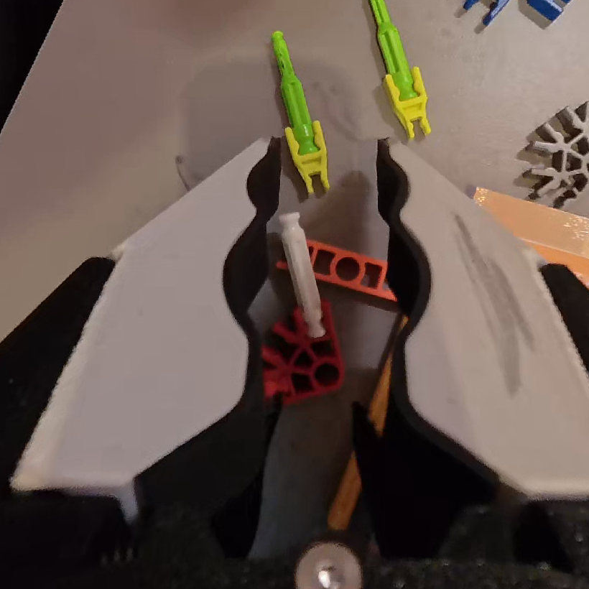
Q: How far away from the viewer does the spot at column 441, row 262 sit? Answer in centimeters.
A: 9.4 centimeters.
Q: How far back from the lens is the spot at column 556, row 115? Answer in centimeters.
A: 15.9 centimeters.
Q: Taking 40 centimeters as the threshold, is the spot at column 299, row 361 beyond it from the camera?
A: No.
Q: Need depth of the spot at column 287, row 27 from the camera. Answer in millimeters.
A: 160 millimeters.
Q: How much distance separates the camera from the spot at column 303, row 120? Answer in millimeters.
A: 154 millimeters.
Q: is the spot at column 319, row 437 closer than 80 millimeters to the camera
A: No.
